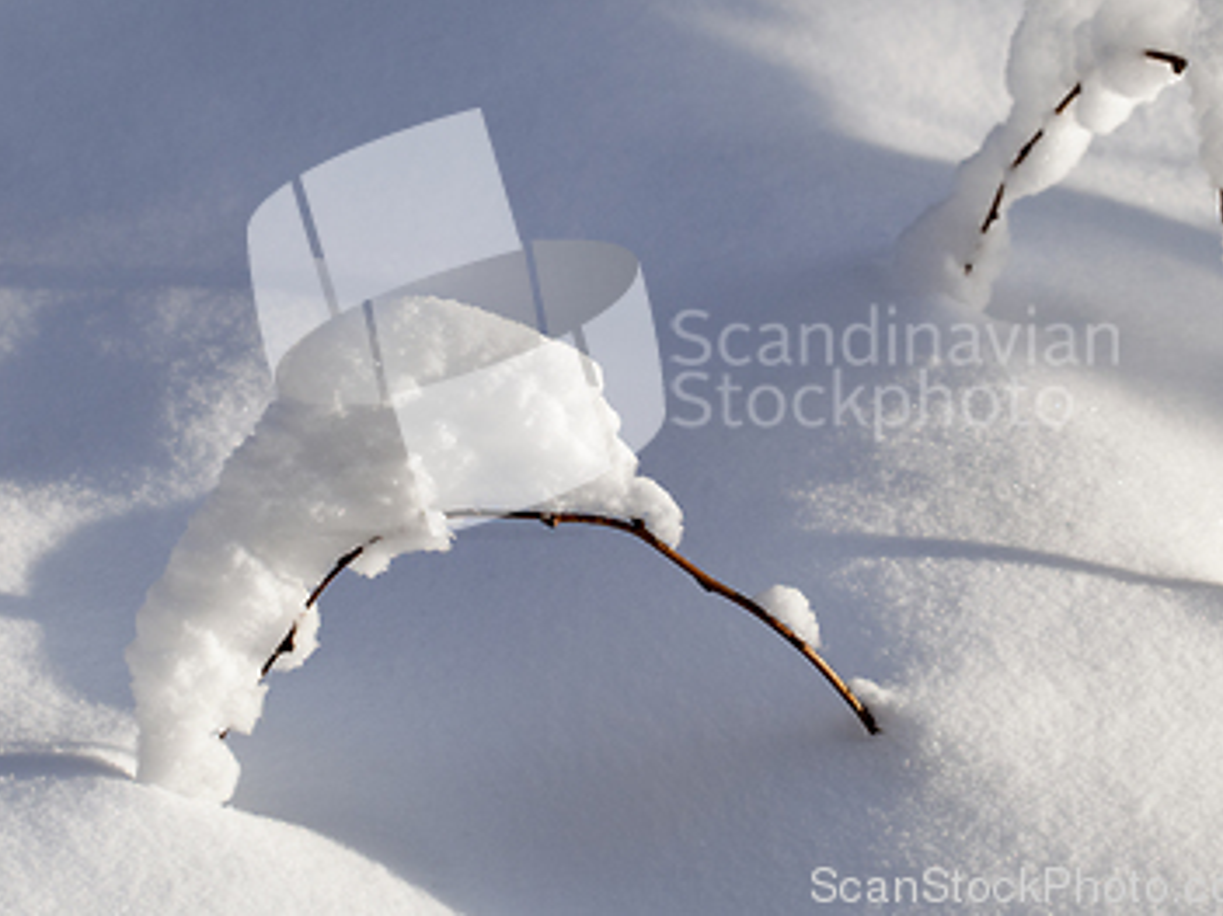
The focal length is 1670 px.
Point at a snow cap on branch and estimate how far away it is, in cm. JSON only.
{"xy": [353, 503], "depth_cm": 50.6}
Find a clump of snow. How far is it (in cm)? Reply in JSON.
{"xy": [1120, 53], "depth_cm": 64.1}
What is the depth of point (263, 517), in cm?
50.6
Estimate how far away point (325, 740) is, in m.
0.610
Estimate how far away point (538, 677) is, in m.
0.623
